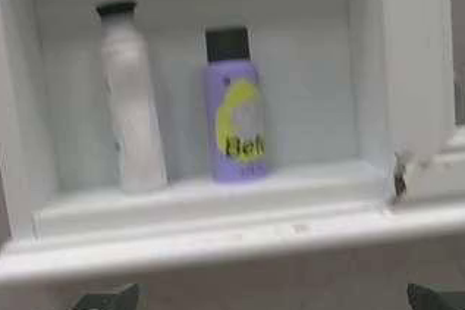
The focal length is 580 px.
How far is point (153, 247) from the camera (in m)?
0.400
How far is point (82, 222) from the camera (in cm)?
41.3
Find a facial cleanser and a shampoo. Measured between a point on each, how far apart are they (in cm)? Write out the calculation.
Facial cleanser: at (132, 103), depth ≈ 44.4 cm
Shampoo: at (235, 110), depth ≈ 44.8 cm
Offset in the image plane ≈ 7.9 cm
Depth offset = 44.8 - 44.4 = 0.4 cm
Total distance = √(offset in the image plane² + depth offset²) = √(7.9² + 0.4²) = 7.9 cm
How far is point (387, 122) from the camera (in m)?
0.415
